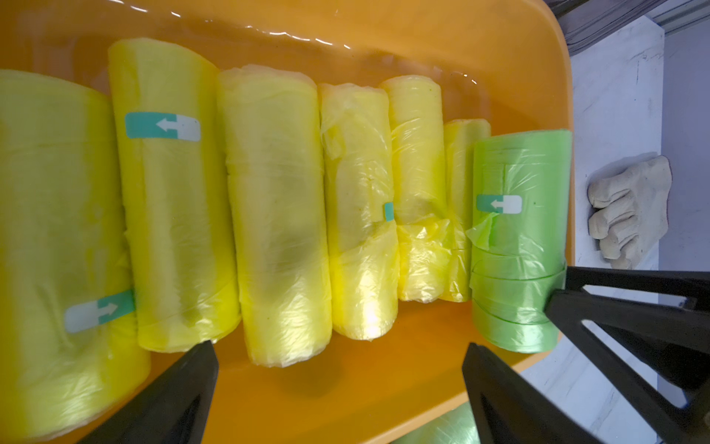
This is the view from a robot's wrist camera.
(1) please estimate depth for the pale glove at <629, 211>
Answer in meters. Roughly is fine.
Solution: 0.36 m
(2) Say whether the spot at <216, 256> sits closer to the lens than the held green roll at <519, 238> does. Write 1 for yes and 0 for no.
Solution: 1
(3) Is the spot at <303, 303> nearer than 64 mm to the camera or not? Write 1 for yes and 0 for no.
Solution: 0
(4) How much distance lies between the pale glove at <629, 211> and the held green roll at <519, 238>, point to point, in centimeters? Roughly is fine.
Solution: 37 cm
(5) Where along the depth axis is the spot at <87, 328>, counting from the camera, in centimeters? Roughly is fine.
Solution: 10 cm
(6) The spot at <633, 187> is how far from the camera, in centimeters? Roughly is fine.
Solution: 36 cm
